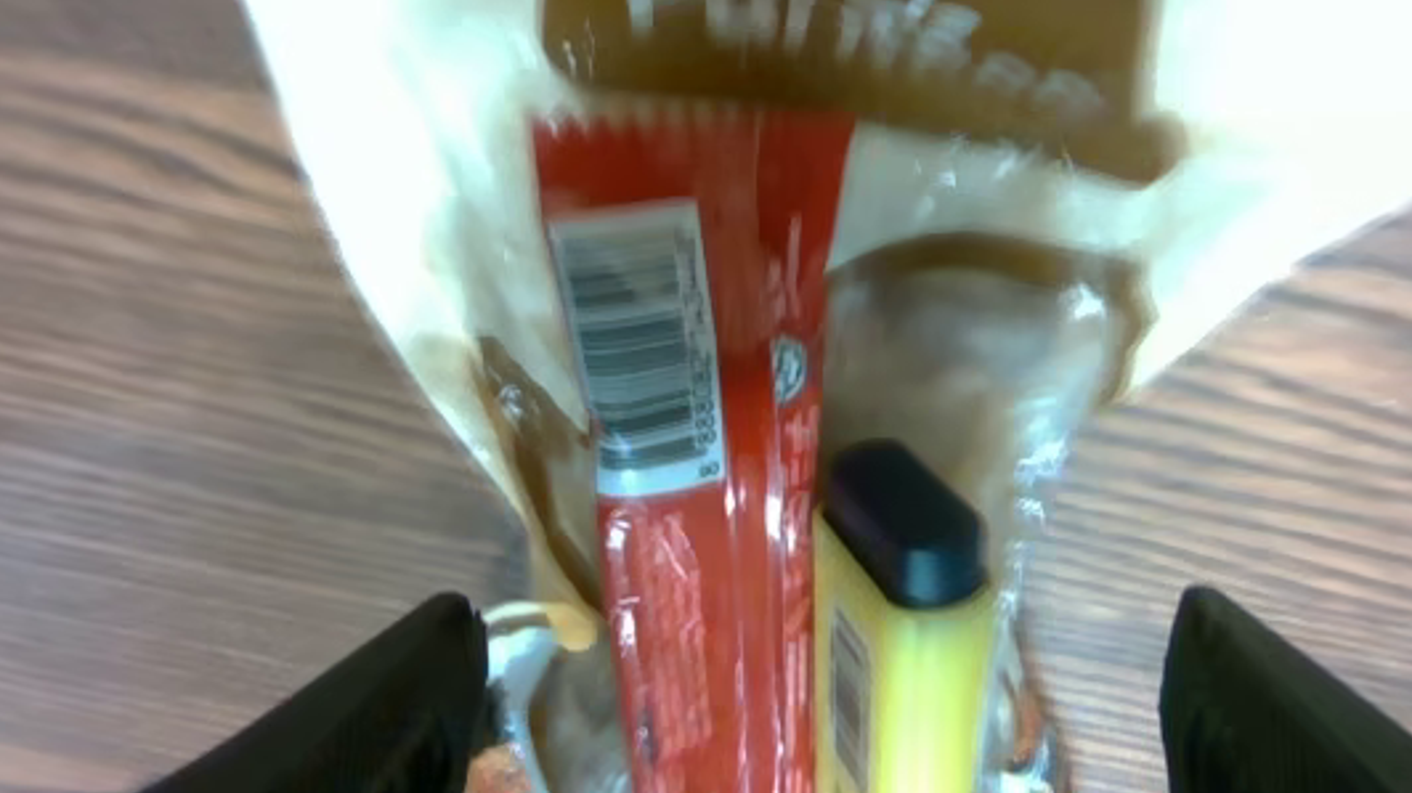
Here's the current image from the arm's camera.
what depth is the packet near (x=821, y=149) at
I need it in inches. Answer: 3.8 inches
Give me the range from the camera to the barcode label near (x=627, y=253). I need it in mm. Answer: 94 millimeters
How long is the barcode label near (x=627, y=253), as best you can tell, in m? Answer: 0.034 meters
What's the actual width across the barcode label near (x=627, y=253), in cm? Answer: 1.5 centimeters
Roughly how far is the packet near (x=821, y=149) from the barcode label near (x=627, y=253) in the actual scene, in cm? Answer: 2.4 centimeters
